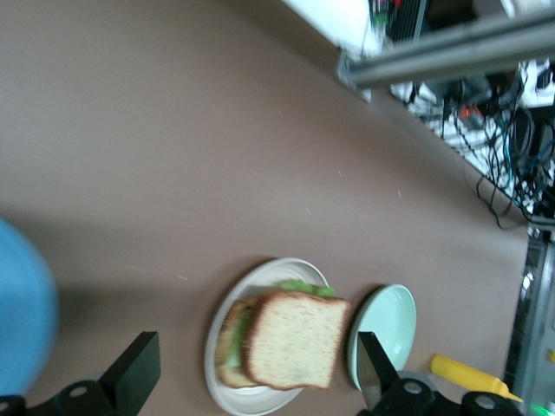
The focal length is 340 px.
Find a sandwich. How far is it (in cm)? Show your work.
Pixel: (280, 335)
Edge pixels: (280, 389), (284, 282)
Size in pixels = √((284 - 280)² + (389 - 282)²) = 107 px
Physical size ≈ 12.5 cm
Distance from the camera = focal length × physical size / size in pixels = 340 × 12.5 / 107 = 39.7 cm
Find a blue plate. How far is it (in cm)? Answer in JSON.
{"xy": [28, 289], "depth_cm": 25.3}
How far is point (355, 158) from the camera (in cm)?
52.5
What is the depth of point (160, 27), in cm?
31.1
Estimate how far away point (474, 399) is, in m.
0.097
